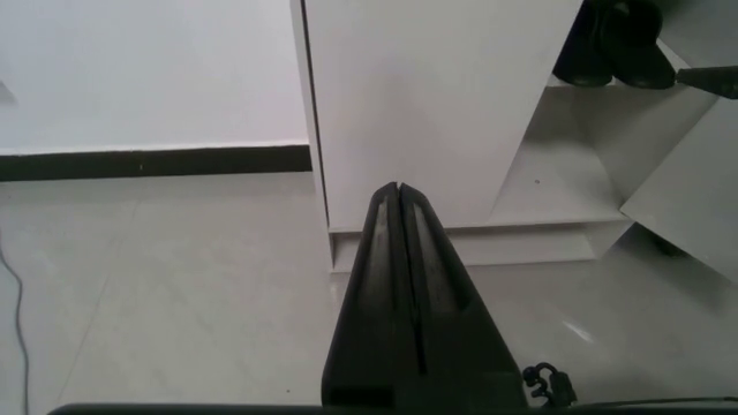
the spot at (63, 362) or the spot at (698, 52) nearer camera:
The spot at (698, 52).
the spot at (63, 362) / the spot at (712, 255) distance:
798 mm.
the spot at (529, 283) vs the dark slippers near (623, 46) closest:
The dark slippers near (623, 46).
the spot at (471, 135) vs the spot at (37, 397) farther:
The spot at (37, 397).
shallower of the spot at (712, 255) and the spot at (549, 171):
The spot at (712, 255).
